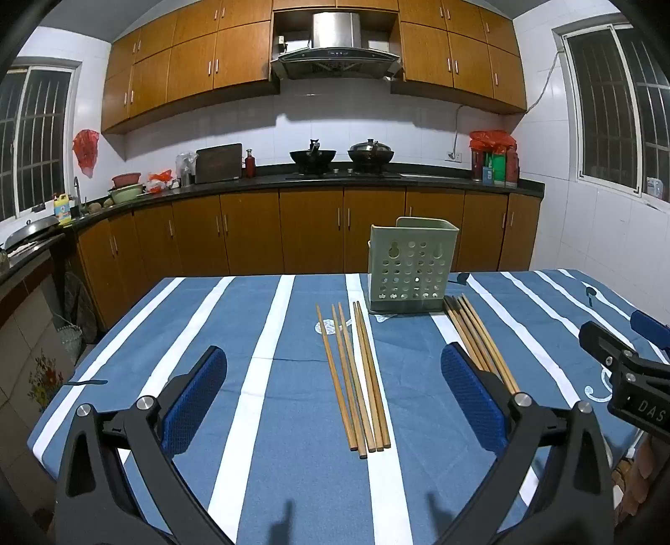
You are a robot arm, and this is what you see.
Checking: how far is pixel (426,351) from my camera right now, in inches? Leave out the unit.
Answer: 12.5
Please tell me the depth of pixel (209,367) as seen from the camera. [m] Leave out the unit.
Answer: 0.093
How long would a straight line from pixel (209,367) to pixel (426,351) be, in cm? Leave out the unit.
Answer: 29.2
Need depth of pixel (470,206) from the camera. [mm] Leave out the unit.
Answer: 1498
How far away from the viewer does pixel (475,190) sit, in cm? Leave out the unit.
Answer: 145.5
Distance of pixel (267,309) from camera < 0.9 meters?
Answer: Yes
